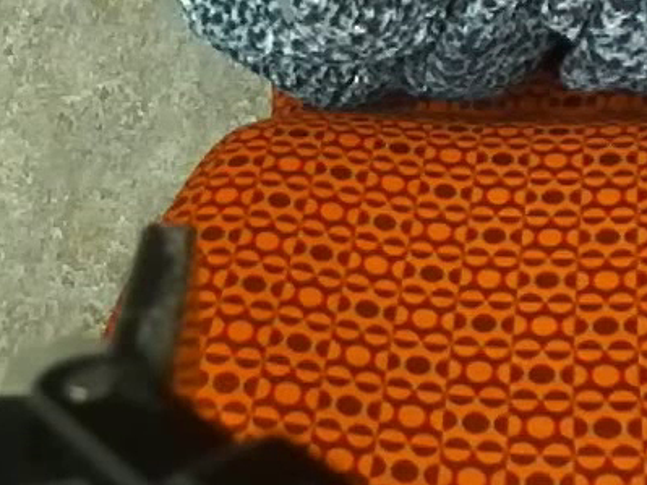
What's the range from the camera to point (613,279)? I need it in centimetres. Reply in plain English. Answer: Seen from the camera, point (613,279) lies at a depth of 61.8 cm.
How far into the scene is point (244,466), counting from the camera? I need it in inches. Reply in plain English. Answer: The distance from the camera to point (244,466) is 3.9 in.
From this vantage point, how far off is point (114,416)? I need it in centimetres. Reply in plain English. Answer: From the lens, point (114,416) is about 11.3 cm away.
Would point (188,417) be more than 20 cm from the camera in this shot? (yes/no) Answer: no
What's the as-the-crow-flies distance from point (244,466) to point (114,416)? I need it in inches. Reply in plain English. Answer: As the crow flies, point (244,466) to point (114,416) is 0.8 in.
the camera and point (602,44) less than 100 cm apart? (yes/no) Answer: yes
